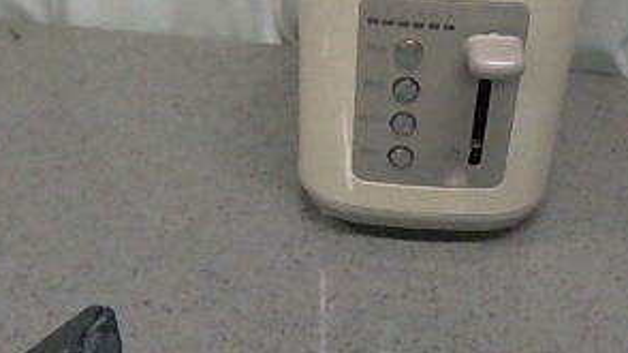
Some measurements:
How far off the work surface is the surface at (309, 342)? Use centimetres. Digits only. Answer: 0.0
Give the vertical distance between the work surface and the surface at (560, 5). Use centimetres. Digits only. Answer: 15.4
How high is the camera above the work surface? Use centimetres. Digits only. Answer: 30.8
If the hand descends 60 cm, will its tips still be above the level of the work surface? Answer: no
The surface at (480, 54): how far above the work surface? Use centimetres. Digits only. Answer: 13.5
